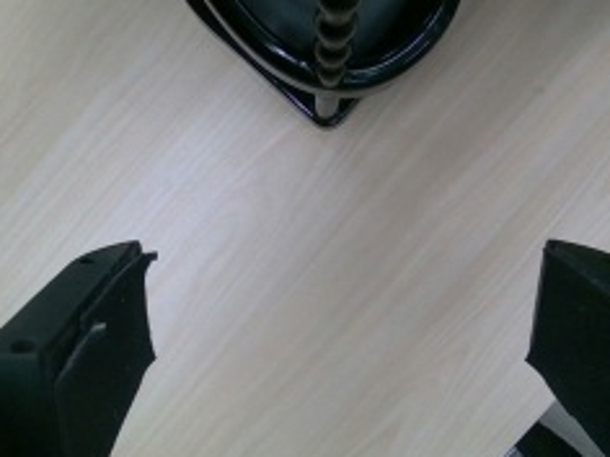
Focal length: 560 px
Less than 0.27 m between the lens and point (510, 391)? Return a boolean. false
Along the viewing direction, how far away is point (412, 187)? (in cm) 38.6 cm from the camera.
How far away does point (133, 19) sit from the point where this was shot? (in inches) I'd estimate 14.8 in.
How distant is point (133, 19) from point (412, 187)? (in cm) 22.1 cm or so.
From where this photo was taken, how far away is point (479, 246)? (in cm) About 38.7 cm from the camera.
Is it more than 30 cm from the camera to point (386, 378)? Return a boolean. true
